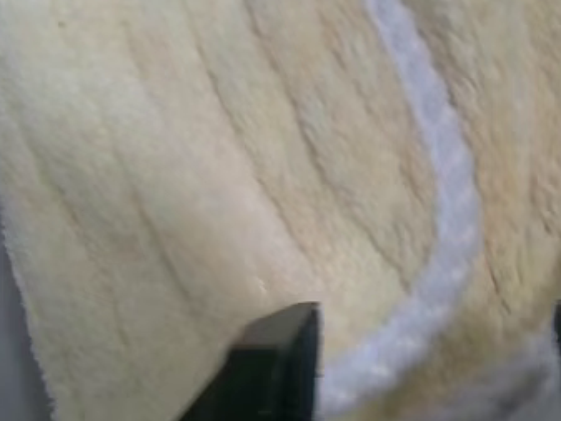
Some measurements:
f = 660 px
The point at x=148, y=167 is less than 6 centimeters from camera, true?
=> Nope
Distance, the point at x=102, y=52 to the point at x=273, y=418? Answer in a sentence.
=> I'd say 9.7 centimeters.
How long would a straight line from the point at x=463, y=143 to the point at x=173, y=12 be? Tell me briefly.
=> Around 6.8 centimeters.
